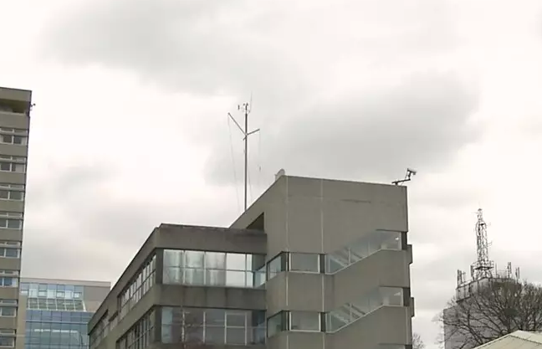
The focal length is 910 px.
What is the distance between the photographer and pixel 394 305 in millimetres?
55496

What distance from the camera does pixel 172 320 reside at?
54945mm

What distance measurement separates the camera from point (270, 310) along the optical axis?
55369mm

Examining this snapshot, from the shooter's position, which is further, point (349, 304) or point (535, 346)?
point (349, 304)

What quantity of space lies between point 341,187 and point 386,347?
1040 centimetres

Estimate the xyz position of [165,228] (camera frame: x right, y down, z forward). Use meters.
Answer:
(-6.58, 3.39, 56.41)

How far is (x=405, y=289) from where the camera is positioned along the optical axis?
185 feet

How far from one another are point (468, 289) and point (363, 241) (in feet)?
81.8

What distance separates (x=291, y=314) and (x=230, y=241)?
6.91 meters

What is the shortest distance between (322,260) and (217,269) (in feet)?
22.5

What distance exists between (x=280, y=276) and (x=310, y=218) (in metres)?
4.06

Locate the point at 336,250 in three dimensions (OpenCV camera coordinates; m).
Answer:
(4.06, 4.73, 55.57)

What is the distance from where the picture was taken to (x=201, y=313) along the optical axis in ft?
182

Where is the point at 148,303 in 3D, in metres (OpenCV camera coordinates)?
(-7.81, 8.26, 57.46)

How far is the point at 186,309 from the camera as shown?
55.3 meters

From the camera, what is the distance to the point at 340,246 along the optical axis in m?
55.8

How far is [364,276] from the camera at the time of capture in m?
55.6

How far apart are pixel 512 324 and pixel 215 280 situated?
18.2 metres

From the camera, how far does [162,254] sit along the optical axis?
5582 cm

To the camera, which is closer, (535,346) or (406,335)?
(535,346)
